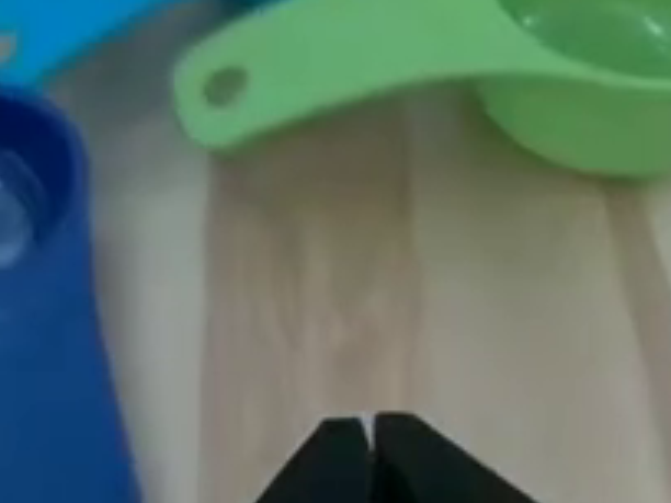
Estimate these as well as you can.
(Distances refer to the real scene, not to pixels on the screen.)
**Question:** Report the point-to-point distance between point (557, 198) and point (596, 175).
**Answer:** 0.012 m.

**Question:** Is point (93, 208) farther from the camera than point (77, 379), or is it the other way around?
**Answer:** Point (93, 208).

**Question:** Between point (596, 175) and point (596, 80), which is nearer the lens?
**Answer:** Point (596, 80).

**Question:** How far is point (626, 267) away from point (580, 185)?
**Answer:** 0.024 m.

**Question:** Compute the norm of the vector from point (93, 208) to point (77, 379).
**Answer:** 0.057 m.

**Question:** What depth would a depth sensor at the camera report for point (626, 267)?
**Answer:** 0.235 m.

